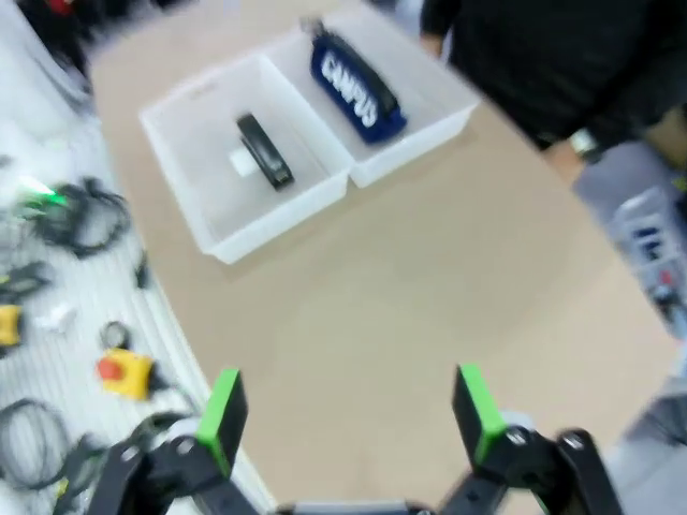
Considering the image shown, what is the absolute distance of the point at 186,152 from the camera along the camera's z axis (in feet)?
1.913

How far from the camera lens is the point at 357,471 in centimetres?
41.9

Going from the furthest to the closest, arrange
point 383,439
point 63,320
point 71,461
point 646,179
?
point 646,179 → point 63,320 → point 71,461 → point 383,439

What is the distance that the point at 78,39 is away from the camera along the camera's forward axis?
203.6 centimetres

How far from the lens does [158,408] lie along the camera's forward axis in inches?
22.82

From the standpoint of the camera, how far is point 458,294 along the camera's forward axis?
1.598ft

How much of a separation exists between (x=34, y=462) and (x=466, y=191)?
955 mm

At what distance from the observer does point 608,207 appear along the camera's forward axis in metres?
1.498

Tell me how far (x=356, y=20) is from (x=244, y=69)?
0.218 metres

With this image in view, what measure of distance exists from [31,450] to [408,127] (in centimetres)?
95.2

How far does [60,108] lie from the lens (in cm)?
154.0

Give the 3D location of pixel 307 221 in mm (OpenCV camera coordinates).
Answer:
(-50, -59, 532)

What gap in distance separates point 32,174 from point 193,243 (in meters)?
0.521

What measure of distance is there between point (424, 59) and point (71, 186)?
0.767 meters

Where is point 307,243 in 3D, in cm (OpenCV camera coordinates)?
(-4.9, -2.9, 52.1)

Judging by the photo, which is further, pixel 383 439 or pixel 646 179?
pixel 646 179

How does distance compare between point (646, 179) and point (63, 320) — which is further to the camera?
point (646, 179)

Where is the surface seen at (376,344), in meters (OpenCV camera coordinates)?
(0.039, 0.098, 0.470)

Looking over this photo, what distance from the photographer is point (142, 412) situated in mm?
579

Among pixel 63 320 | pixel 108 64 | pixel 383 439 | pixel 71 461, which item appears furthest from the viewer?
pixel 108 64

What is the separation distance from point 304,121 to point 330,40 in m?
0.144

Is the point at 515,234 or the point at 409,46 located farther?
the point at 409,46

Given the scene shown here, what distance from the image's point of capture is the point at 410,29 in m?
1.935
